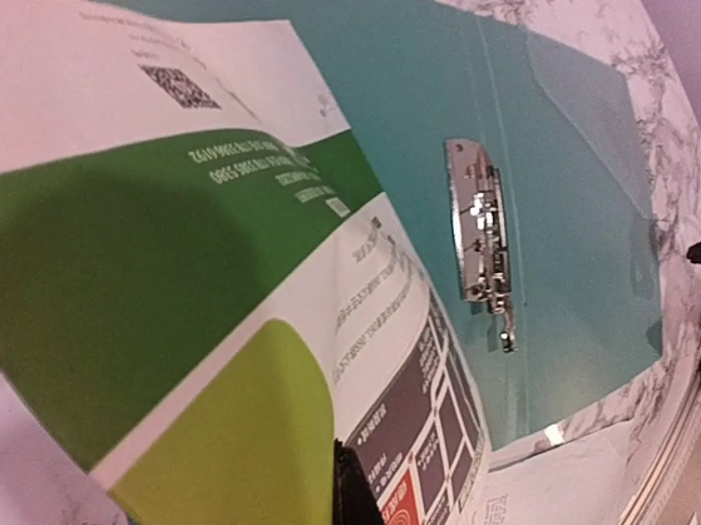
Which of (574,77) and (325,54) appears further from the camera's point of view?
(574,77)

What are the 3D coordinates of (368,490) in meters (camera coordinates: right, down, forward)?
(0.004, 0.044, 0.075)

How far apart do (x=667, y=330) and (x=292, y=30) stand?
0.470 m

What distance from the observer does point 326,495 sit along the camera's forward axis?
0.244ft

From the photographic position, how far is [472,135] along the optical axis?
26.0cm

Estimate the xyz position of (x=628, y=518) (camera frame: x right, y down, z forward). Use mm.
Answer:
(319, 293, 358)

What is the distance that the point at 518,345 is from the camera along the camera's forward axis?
0.269 m

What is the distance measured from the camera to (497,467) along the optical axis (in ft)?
0.849

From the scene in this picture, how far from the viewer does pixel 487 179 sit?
10.25 inches

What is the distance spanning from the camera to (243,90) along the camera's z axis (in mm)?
185

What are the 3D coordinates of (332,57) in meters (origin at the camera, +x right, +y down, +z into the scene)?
(-0.009, -0.114, 0.218)

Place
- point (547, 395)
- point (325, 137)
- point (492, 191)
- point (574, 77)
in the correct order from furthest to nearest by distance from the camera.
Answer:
point (574, 77) → point (547, 395) → point (492, 191) → point (325, 137)

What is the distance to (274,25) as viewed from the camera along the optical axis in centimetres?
20.4

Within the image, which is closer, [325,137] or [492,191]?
[325,137]

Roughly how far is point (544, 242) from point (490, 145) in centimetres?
8.0

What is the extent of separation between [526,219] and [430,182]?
0.084 m

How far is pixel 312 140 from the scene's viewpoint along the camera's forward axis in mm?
201

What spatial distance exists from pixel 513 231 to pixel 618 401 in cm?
21.7

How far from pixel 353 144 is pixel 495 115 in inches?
4.67

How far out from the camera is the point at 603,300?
31.8cm

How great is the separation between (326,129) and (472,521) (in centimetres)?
26.6

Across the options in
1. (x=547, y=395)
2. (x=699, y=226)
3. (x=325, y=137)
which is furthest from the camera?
(x=699, y=226)
